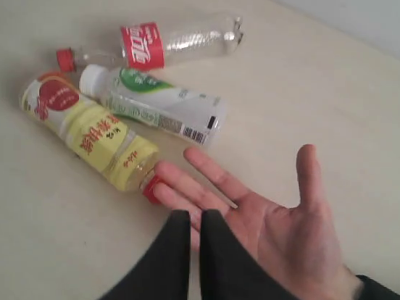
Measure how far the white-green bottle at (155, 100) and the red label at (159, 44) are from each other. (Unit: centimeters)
8.6 cm

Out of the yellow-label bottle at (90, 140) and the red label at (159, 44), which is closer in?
the yellow-label bottle

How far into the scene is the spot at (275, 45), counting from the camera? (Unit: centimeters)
50.7 cm

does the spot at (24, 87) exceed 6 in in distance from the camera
yes

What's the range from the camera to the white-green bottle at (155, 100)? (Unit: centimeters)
39.2 cm

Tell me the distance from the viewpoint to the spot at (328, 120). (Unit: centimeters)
45.9 cm

